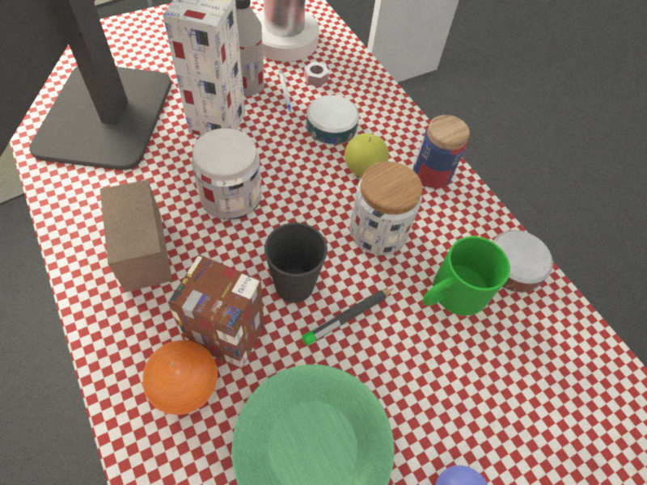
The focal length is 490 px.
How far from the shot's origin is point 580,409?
1.956 feet

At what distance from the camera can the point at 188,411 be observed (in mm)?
529

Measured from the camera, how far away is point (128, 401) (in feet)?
1.853

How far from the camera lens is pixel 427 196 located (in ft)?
2.482

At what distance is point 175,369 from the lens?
514 mm

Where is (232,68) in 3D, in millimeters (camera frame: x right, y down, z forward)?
(-131, -252, 708)

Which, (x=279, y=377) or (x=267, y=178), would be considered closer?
(x=279, y=377)

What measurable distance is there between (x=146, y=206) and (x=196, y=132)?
0.213m

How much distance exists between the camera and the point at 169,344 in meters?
0.539

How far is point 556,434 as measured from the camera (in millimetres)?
578

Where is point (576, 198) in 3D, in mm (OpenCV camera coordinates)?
(1006, -175, 1953)

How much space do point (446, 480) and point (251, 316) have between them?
0.868 ft

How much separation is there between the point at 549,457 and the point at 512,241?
0.274 meters

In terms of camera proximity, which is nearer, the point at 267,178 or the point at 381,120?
the point at 267,178

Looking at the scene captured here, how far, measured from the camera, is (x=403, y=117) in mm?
845

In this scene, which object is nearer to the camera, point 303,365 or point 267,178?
point 303,365

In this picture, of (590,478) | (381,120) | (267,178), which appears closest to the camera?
(590,478)

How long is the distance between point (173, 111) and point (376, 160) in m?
0.353

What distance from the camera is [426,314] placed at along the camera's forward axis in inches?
25.56

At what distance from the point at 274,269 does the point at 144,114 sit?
0.405 metres

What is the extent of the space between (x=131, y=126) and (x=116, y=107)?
0.035 metres

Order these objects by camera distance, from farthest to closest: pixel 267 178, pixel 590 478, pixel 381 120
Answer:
pixel 381 120
pixel 267 178
pixel 590 478

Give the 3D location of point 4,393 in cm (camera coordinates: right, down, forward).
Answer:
(-91.8, 43.4, 141.2)
